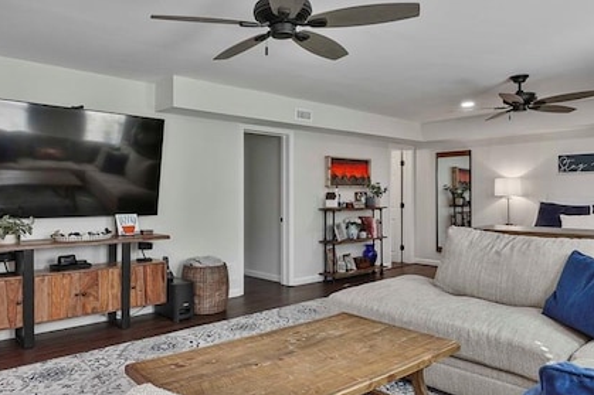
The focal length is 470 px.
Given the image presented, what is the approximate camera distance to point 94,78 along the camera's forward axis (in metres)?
4.38

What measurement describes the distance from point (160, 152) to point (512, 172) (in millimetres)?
5411

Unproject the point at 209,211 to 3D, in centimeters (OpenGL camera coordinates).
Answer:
(-102, -16, -532)

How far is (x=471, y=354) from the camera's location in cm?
268

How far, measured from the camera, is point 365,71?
4.54m

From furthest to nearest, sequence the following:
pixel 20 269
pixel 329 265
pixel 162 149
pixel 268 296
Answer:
pixel 329 265
pixel 268 296
pixel 162 149
pixel 20 269

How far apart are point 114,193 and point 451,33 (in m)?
3.24

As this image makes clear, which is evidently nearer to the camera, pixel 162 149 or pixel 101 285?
pixel 101 285

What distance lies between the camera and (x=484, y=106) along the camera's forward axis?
651 centimetres

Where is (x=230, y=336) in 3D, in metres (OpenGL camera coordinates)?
(-0.59, -1.21, -4.02)

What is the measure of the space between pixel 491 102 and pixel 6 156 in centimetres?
556

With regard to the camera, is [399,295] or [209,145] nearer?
[399,295]

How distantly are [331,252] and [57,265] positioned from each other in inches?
152

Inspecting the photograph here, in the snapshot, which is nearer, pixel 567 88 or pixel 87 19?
pixel 87 19

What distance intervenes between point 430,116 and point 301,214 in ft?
8.40

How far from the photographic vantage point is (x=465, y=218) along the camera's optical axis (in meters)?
8.11

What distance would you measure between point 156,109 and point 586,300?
395cm

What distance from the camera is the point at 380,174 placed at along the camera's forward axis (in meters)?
7.82

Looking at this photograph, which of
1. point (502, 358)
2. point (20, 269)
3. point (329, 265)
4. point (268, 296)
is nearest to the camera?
point (502, 358)

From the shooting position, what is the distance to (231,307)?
5.03 metres

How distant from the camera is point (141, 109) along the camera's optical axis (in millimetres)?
4719

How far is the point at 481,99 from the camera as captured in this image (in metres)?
6.02

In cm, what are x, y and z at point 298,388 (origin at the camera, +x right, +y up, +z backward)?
(0, -74, -182)
